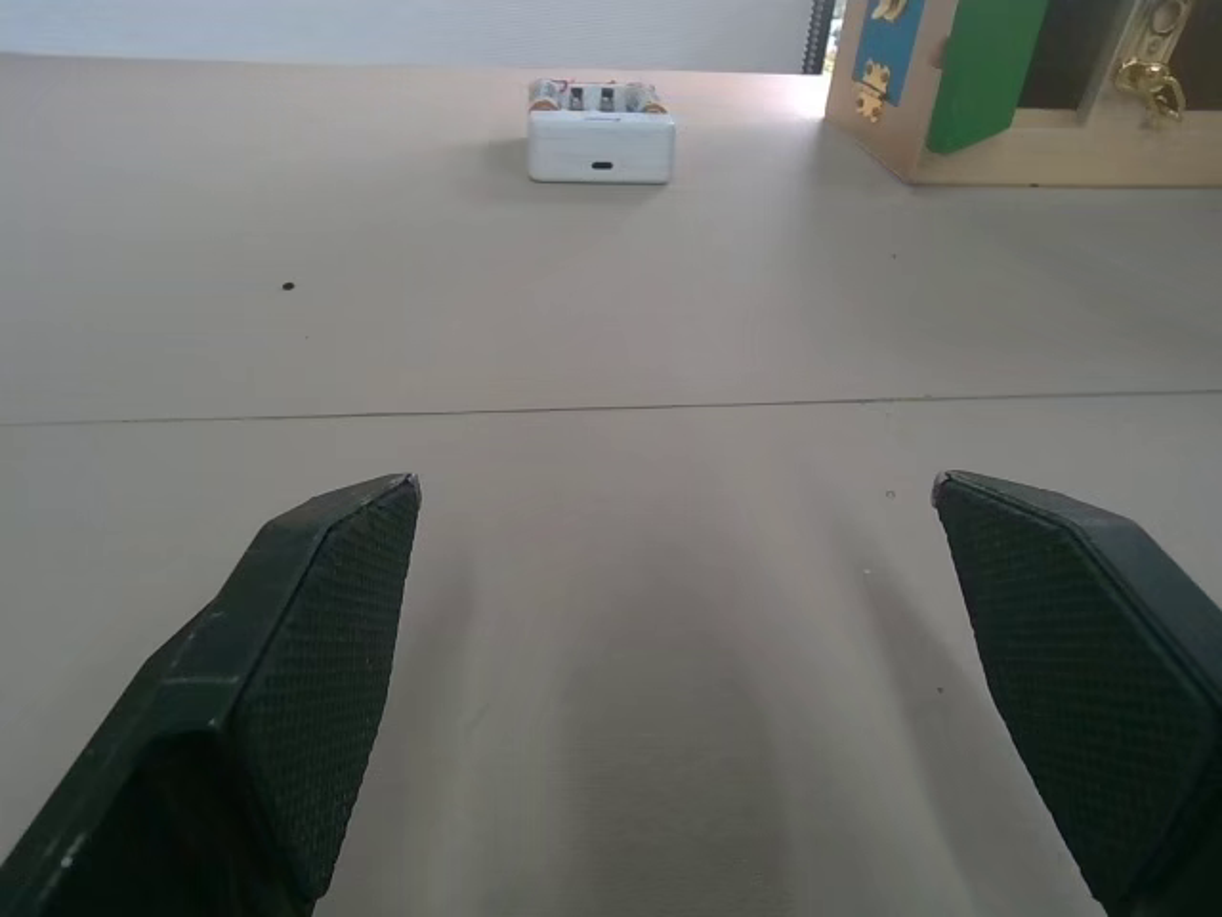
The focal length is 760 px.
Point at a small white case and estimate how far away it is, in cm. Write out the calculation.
Position in the image: (602, 130)
Edges: (527, 131), (674, 131)
Span in pixels = 674 - 527 = 147 px
True span ~ 6.0 cm
Depth = focal length * true span / span in pixels = 760 * 6.0 / 147 = 31.0 cm
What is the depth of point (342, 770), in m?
0.074
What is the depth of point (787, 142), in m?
0.389
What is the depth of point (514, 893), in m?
0.093
